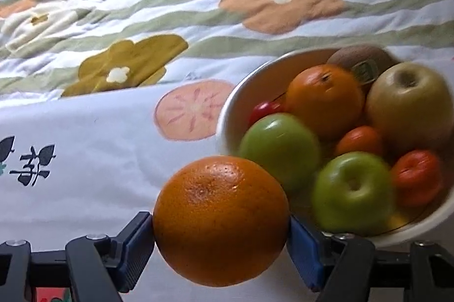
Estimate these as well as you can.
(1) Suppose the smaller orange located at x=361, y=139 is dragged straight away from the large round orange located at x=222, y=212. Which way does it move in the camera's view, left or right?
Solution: right
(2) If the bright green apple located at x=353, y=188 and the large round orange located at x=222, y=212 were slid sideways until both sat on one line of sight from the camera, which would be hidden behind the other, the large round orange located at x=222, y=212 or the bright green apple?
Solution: the bright green apple
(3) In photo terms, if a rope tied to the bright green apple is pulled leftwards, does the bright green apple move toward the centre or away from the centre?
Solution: toward the centre
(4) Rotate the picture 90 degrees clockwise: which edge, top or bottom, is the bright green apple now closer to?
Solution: bottom
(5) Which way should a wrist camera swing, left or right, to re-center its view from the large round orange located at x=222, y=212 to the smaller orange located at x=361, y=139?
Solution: right
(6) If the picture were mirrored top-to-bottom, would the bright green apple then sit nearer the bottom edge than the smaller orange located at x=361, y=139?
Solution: no
